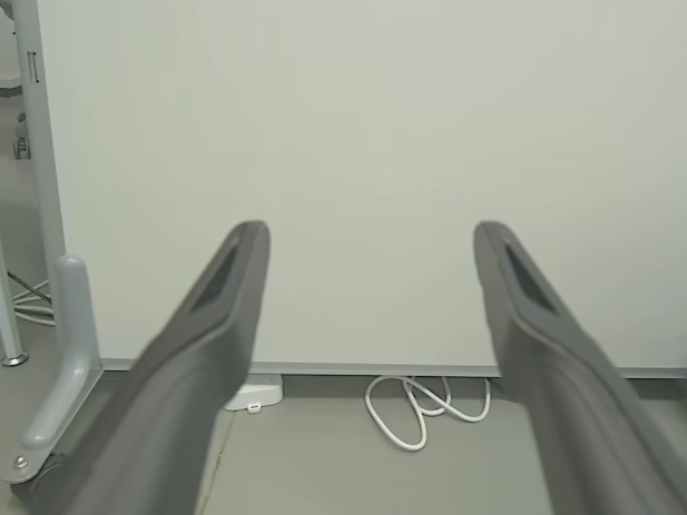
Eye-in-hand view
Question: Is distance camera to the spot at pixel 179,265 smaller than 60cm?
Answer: no

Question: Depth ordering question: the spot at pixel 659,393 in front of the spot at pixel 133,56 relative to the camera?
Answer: no

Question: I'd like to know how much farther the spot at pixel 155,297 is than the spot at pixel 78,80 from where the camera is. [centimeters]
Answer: 13.7cm

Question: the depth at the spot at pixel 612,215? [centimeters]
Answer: 72.8cm

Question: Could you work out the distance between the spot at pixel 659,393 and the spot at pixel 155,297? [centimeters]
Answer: 82.7cm

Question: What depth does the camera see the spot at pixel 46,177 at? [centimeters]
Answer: 71.6cm

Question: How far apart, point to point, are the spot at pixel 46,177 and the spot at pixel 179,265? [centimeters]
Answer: 20.1cm

